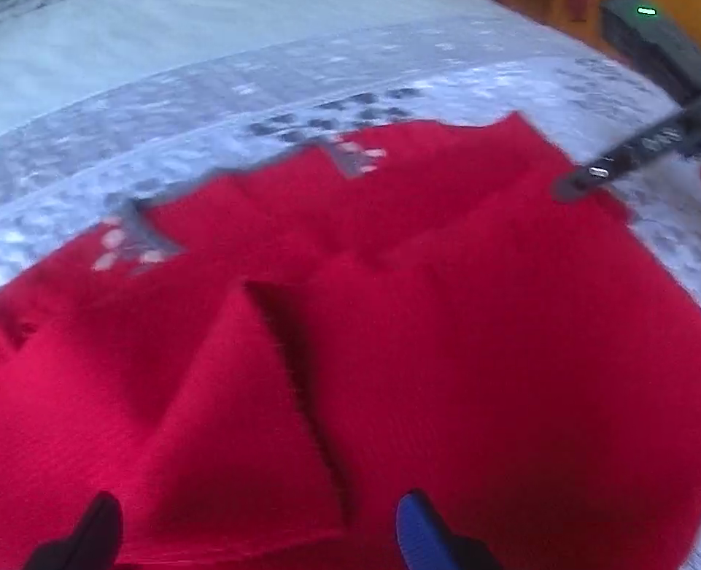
lens-to-spot at pixel <458, 345> distance - 7.9 in
the red sweater at <443, 376> ↔ the spot at pixel <483, 93> distance - 15.1 in
the bed at <129, 62> depth - 17.7 in
camera range to the spot at pixel <483, 93> - 17.8 in
the red sweater at <443, 376> distance to camera - 7.4 in
the spot at pixel <627, 514> z-depth - 6.0 in
